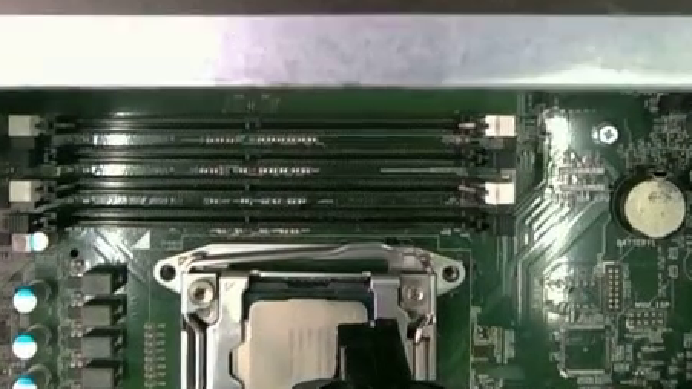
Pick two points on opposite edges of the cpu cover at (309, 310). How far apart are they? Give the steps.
Physical span ≈ 4.3 cm
Edge pixels: (309, 244), (309, 380)
Apparent span = 380 − 244 = 136 px
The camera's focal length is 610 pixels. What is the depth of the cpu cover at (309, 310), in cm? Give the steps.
Depth = focal length × physical span ÷ apparent span = 610 × 4.3 ÷ 136 = 19.3 cm
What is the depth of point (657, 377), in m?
0.202
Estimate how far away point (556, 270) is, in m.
0.202
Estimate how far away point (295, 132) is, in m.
0.201
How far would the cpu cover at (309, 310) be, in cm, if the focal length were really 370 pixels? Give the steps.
Depth = focal length × physical span ÷ apparent span = 370 × 4.3 ÷ 136 = 11.7 cm
